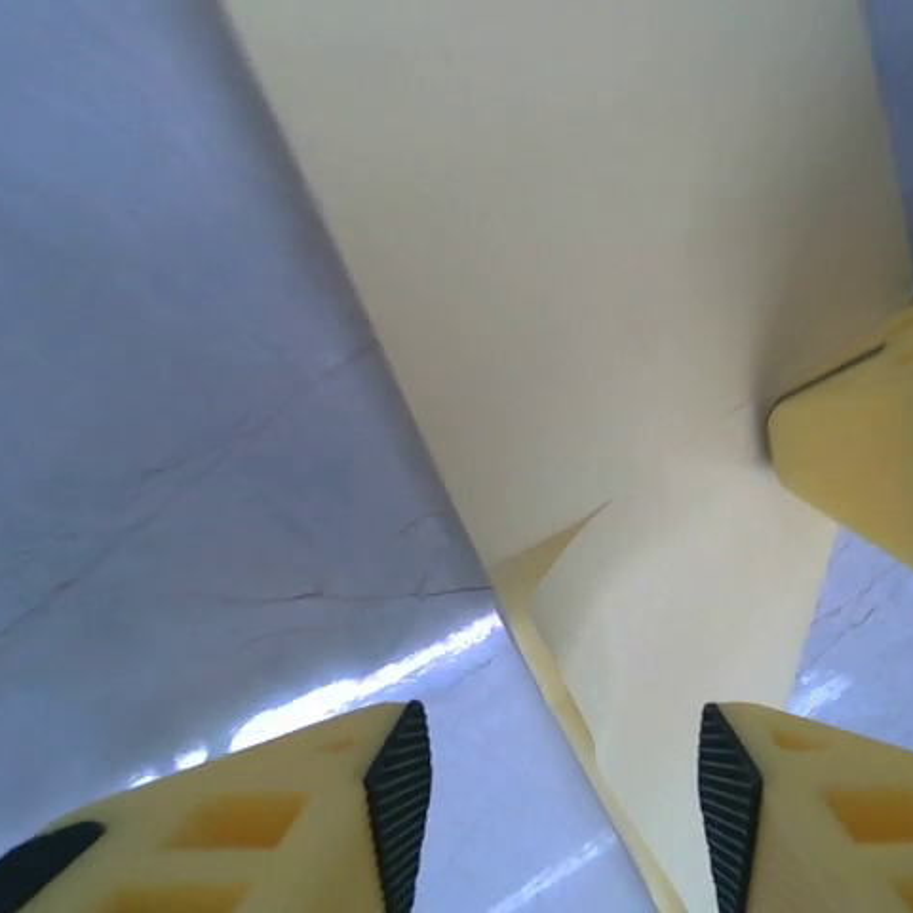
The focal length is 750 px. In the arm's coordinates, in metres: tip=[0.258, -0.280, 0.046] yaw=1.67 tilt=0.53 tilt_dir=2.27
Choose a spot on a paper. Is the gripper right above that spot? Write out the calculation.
Paper: pixel (662, 628)
Going straight down, the gripper lands at: (482, 655)
Error right in the image ≈ 0.034 m
Error up in the image ≈ -0.001 m
Image right, in the arm's axes = (cos(yaw), sin(yaw)) = (cos(1.67), sin(1.67)) = (-0.099, 0.995)
Image up, in the arm's axes = (-sin(yaw), cos(yaw)) = (-0.995, -0.099)
Move = error right × image right + error up × image up = 0.034 × (-0.099, 0.995) + (-0.001) × (-0.995, -0.099) = (-0.002, 0.034) m
Target = tip + move = (0.258, -0.280) + (-0.002, 0.034) = (0.256, -0.246) m
Distance to move = √((-0.002)² + 0.034²) = 0.034 m
Lined up (within 0.02 m)? 0.034 ≥ 0.02, so no
